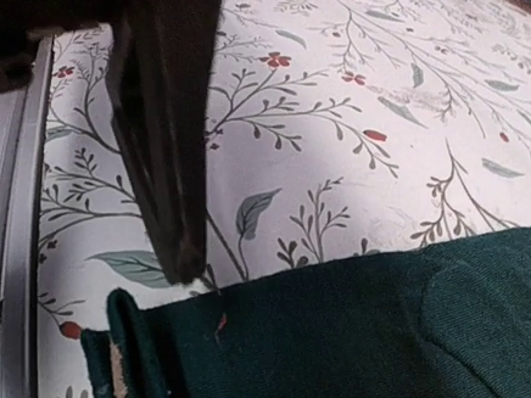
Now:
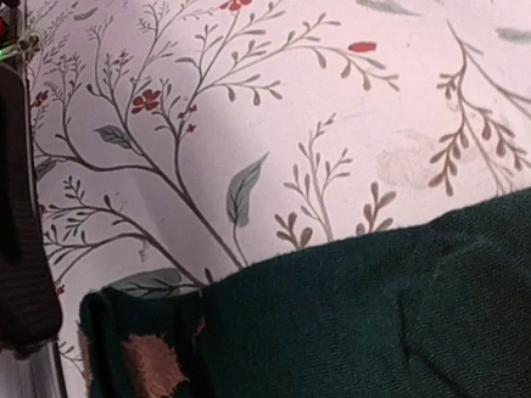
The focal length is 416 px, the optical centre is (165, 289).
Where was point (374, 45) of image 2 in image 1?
[384, 137]
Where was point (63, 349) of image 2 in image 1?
[43, 300]
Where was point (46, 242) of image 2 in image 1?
[45, 198]
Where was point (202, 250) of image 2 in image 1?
[207, 248]
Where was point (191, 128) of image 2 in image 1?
[215, 146]
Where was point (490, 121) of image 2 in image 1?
[461, 222]
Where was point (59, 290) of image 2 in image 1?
[49, 244]
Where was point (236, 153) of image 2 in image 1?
[253, 180]
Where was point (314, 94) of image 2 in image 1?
[328, 157]
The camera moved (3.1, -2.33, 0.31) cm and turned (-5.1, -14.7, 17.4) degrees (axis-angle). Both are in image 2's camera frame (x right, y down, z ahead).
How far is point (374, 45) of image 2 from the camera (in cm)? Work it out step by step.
In image 1: (384, 137)
Lens distortion: too large to triangulate
Depth ~ 12.5 cm
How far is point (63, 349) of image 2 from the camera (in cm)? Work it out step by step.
In image 1: (43, 300)
Lens distortion: small
Corrected for the turn = (43, 300) rotated by (5.1, 14.7, -17.4) degrees = (155, 282)
Disparity in x = 155 - 63 = 92 px
Pixels from centre = 155 - 165 = -10 px
Depth = (focal length * move right - pixels from centre * move ahead) / disparity = (416 * 3.1 - (-10) * 0.31) / 92 = (1289.6 - (-3.1)) / 92 = 1292.7 / 92 = 14.1 cm
